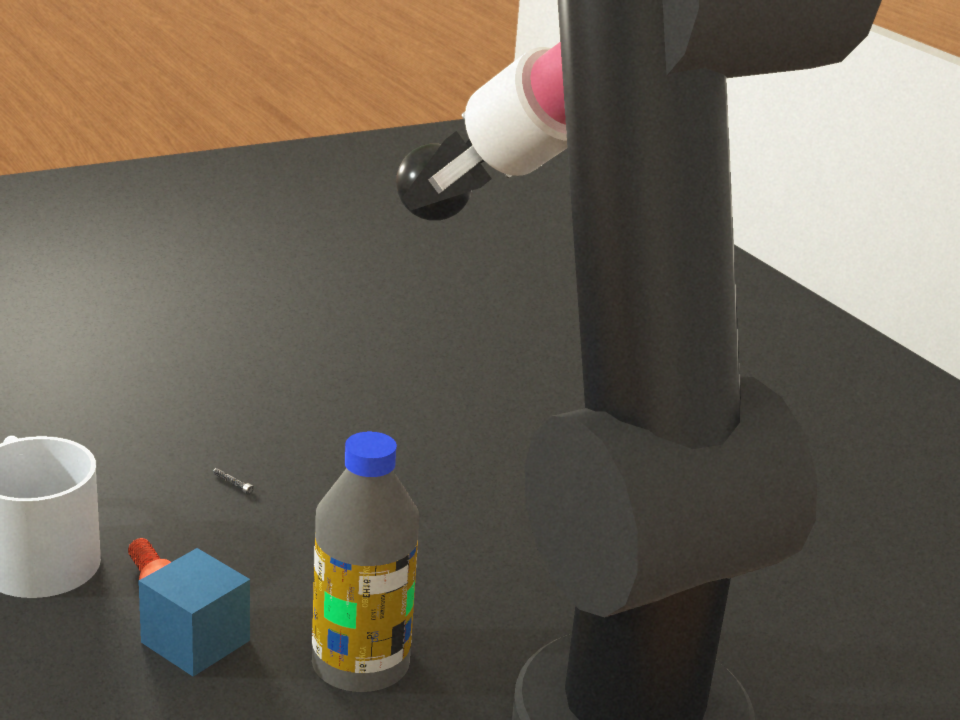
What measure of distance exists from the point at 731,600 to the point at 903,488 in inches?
9.00

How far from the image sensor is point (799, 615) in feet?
3.409

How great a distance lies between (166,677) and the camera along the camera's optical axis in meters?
0.935

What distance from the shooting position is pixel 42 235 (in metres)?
1.500

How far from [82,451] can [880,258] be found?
784 mm

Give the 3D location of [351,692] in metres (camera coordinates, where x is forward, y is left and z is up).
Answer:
(0.935, 0.080, -0.206)

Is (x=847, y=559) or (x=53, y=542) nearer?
(x=53, y=542)

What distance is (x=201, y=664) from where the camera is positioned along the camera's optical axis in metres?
0.939

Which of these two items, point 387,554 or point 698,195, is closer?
point 698,195

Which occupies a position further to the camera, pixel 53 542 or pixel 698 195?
pixel 53 542

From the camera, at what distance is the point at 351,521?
0.885 meters

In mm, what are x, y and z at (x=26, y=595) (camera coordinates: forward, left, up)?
(993, 299, -155)

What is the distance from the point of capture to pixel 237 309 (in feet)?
4.554

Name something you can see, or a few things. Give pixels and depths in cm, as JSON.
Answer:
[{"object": "block", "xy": [194, 611], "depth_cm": 91.6}, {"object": "bolt", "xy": [234, 481], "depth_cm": 112.5}]

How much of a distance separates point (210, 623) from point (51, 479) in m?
0.187

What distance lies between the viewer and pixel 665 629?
82.0 centimetres

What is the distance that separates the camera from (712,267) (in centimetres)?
76.7

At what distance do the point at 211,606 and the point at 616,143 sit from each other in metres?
0.391
